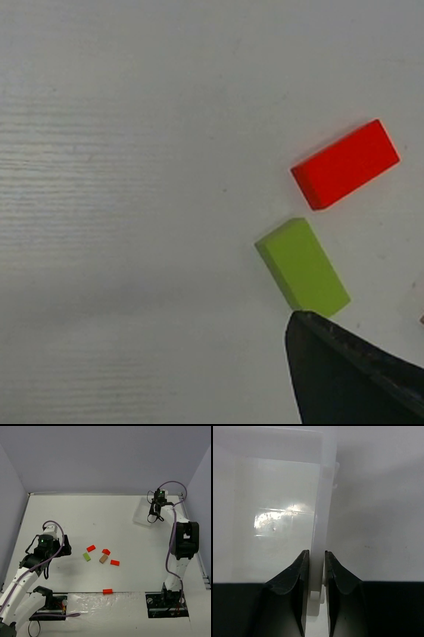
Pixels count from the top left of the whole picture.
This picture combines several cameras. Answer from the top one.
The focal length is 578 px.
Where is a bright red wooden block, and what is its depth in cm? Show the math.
Pixel: (345, 164)
Opposite edges: (303, 192), (389, 138)
Size in the image = sqrt((389 - 303)^2 + (192 - 138)^2) = 102 px
Actual size: about 5.3 cm
Distance = focal length * actual size / size in the image = 578 * 5.3 / 102 = 30.0 cm
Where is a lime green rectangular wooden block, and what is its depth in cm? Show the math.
Pixel: (302, 265)
Opposite edges: (279, 286), (327, 257)
Size in the image = sqrt((327 - 279)^2 + (286 - 257)^2) = 56 px
Actual size: about 2.8 cm
Distance = focal length * actual size / size in the image = 578 * 2.8 / 56 = 28.9 cm
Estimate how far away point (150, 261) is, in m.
0.277
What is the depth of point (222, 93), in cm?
28.4
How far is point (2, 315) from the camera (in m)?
0.264
